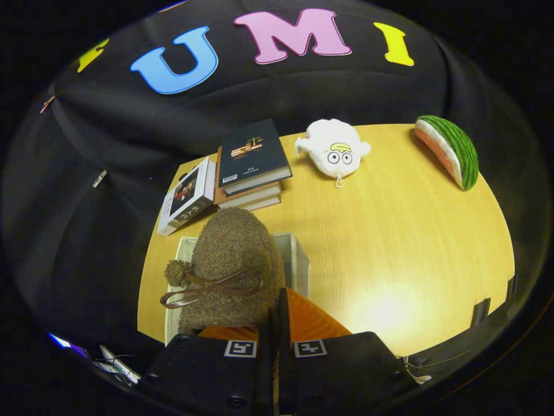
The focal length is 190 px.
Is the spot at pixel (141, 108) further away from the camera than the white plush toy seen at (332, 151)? yes
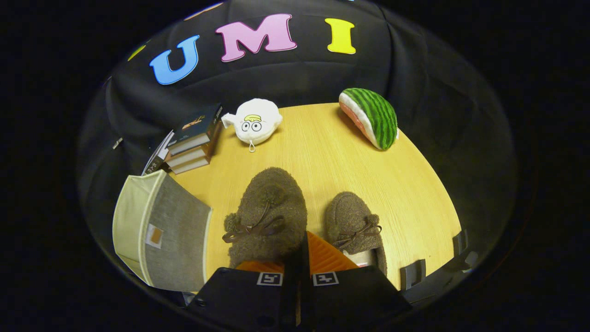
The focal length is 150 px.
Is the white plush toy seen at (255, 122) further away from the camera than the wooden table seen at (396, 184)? yes
